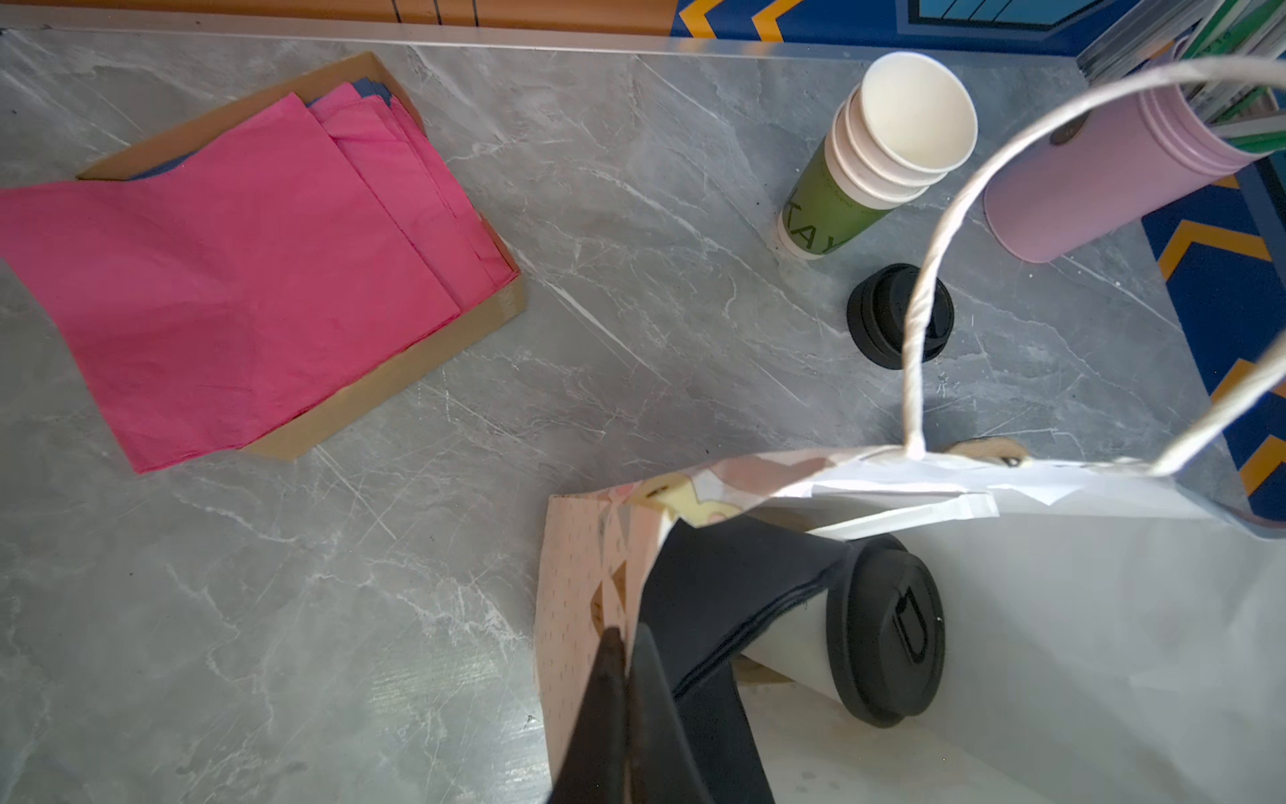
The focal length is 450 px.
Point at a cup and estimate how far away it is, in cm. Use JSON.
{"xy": [904, 126], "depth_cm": 31.9}
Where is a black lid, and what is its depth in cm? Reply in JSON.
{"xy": [881, 297], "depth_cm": 40.2}
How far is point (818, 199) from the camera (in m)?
0.370
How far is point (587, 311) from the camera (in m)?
0.388
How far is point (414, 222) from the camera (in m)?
0.338
